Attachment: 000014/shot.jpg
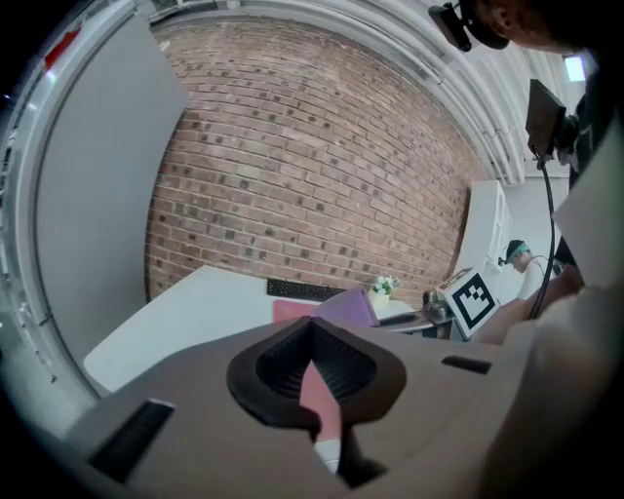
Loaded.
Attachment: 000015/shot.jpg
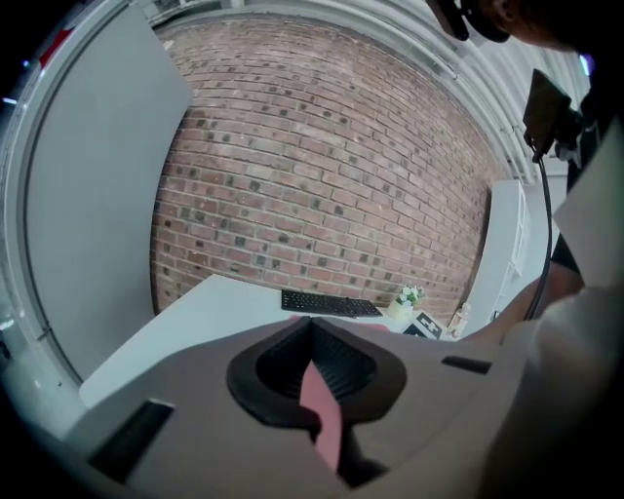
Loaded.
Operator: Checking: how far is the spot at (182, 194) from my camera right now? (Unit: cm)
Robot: 49.7 centimetres
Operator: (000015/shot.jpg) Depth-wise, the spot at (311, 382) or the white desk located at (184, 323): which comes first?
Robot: The spot at (311, 382)
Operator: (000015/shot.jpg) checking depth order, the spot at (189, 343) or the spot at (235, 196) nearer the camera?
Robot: The spot at (189, 343)
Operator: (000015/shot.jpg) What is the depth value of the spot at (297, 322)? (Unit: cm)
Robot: 9.8 centimetres
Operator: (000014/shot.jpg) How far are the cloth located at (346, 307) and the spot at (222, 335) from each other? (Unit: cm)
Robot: 29.8 centimetres
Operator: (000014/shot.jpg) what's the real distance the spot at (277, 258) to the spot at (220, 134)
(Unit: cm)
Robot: 65.0 centimetres
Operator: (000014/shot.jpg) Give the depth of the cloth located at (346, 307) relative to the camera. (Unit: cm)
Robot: 21.6 centimetres
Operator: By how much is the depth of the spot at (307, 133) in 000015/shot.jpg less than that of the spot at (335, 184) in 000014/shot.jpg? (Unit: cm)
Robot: 14.7 centimetres
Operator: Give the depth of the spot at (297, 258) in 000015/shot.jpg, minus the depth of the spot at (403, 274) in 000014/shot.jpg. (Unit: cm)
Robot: -27.3 centimetres
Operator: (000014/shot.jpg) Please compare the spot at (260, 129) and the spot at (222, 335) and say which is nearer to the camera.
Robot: The spot at (222, 335)
